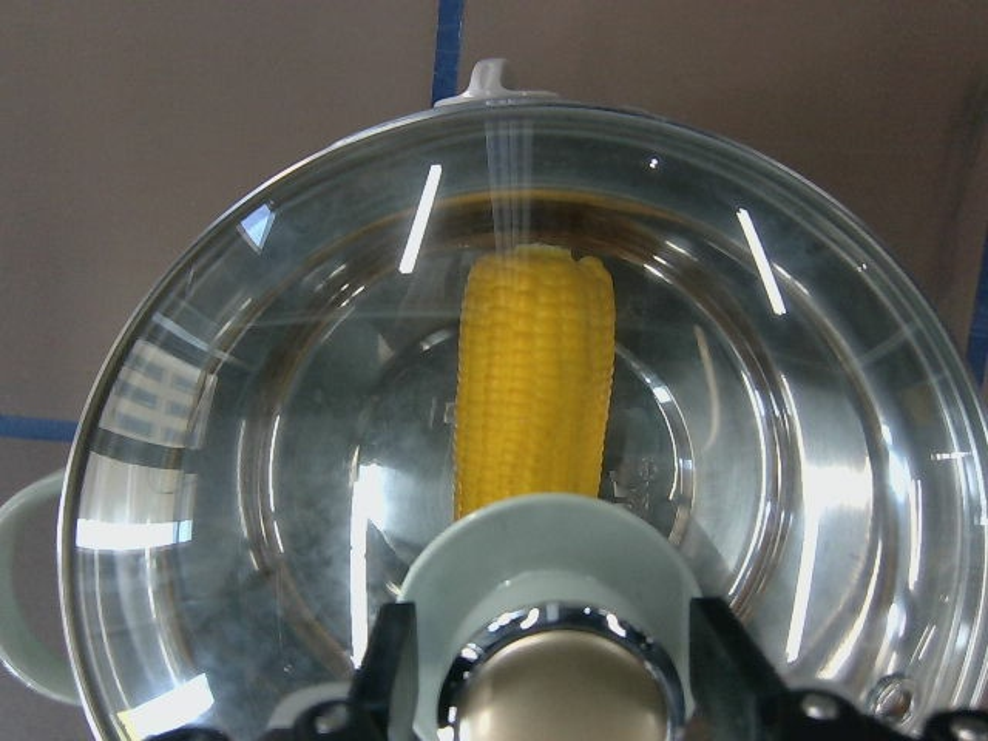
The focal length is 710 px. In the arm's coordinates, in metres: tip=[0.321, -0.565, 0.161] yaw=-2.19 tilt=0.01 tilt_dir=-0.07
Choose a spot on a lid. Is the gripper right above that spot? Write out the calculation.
Lid: at (263, 474)
Spot straight below the gripper: (551, 633)
Error right in the image ≈ -0.095 m
Error up in the image ≈ 0.017 m
Image right, in the arm's axes = (cos(yaw), sin(yaw)) = (cos(-2.19), sin(-2.19)) = (-0.580, -0.814)
Image up, in the arm's axes = (-sin(yaw), cos(yaw)) = (0.814, -0.580)
Move = error right × image right + error up × image up = -0.095 × (-0.580, -0.814) + 0.017 × (0.814, -0.580) = (0.069, 0.067) m
Target = tip + move = (0.321, -0.565) + (0.069, 0.067) = (0.390, -0.498) m
Distance to move = √(0.069² + 0.067²) = 0.096 m
Lined up (within 0.02 m)? 0.096 ≥ 0.02, so no
